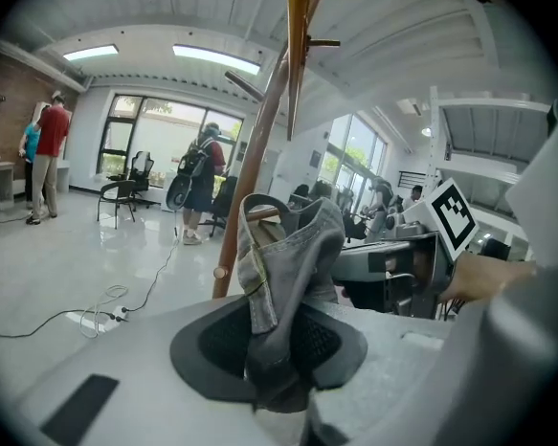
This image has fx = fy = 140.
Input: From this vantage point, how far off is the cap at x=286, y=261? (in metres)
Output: 0.09 m
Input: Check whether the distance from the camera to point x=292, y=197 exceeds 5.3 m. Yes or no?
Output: No
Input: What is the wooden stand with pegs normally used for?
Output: Hanging coats and hats
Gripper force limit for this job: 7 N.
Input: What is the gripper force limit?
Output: 7 N
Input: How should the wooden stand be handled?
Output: Avoid bumping or pulling on it, so that it doesn't tip over.
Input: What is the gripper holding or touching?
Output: A grey fabric cap
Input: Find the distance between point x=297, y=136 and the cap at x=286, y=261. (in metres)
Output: 3.77 m
